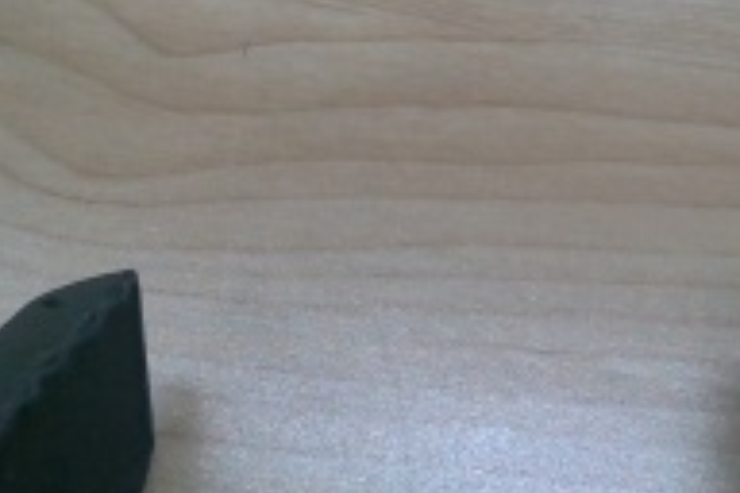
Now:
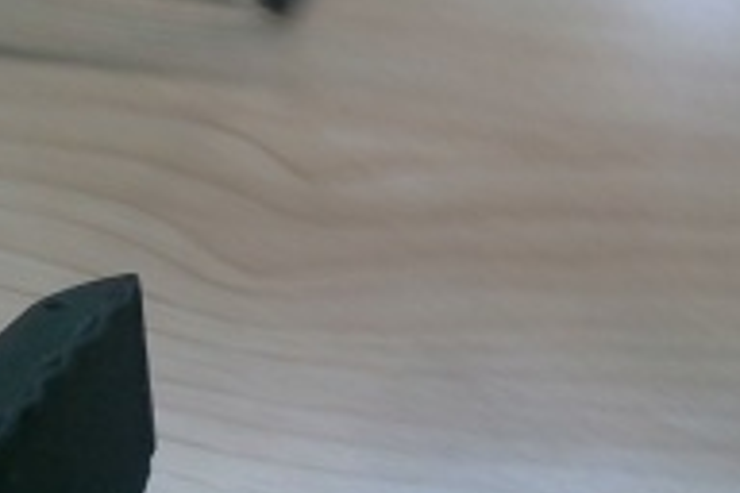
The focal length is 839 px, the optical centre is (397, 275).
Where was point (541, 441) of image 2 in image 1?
[451, 394]
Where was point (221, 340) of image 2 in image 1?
[42, 263]
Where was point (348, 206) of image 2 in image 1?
[215, 88]
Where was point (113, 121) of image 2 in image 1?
out of view
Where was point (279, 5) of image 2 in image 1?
out of view
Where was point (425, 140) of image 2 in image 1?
[317, 6]
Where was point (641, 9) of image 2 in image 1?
out of view
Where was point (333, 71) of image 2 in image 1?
out of view
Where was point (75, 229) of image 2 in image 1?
out of view
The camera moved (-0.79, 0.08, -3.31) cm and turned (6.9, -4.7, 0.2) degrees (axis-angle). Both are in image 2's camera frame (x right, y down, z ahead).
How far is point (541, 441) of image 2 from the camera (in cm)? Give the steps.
Match in image 1: (451, 394)
Lens distortion: small
Without the rotation = (451, 394) rotated by (-6.9, 4.7, -0.2) degrees = (524, 501)
Shift in y = 501 - 441 = 60 px
Pixels from centre = 501 - 275 = 226 px
Depth = (focal length * move down - pixels from centre * move ahead) / shift = (839 * 0.08 - 226 * (-3.31)) / 60 = (67.12 - (-748.06)) / 60 = 815.18 / 60 = 13.6 cm
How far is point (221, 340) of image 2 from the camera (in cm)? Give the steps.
Match in image 1: (42, 263)
Lens distortion: small
Without the rotation = (42, 263) rotated by (-6.9, 4.7, -0.2) degrees = (119, 364)
Shift in x = 119 - 221 = -102 px
Pixels from centre = 119 - 397 = -278 px
Depth = (focal length * move right - pixels from centre * move ahead) / shift = (839 * (-0.79) - (-278) * (-3.31)) / (-102) = (-662.81 - 920.18) / (-102) = -1582.99 / (-102) = 15.5 cm
